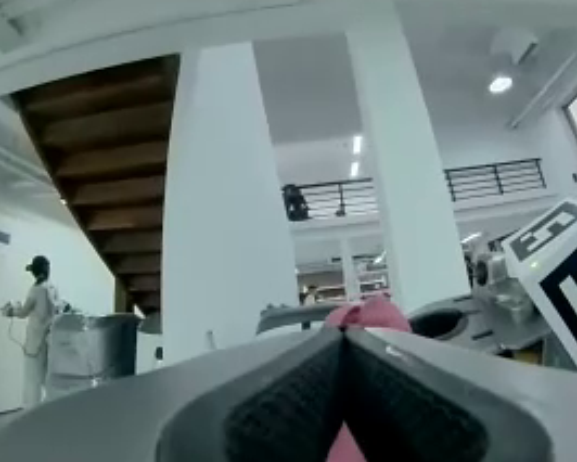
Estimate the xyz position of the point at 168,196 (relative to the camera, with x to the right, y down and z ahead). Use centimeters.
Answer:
(-52.7, -14.0, 141.2)

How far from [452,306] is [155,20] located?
1.741 meters

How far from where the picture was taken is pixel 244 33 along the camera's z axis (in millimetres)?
1471

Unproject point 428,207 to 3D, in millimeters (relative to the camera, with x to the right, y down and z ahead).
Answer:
(450, -68, 999)

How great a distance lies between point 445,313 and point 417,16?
5.473 ft

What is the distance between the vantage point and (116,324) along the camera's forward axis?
2346 millimetres

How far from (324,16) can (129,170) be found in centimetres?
180.1

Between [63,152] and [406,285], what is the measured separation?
2.667m

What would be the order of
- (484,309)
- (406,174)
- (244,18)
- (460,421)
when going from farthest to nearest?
(244,18) → (406,174) → (484,309) → (460,421)

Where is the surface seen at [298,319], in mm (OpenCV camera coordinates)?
(38, 396, 1469)

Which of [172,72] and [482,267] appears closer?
[482,267]

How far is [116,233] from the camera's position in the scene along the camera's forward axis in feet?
9.415

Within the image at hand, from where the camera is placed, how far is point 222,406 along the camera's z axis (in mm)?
77

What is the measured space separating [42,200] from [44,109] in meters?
2.022

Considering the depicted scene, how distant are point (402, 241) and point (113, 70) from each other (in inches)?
80.17

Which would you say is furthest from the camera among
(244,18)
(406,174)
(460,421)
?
(244,18)

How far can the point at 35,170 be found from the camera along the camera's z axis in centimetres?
280.2

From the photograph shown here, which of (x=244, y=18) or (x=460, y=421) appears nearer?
(x=460, y=421)

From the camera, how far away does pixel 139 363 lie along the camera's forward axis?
6.507 feet

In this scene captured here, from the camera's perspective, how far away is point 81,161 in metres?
2.345

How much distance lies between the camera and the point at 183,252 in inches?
53.67

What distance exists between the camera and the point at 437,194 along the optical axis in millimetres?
1001
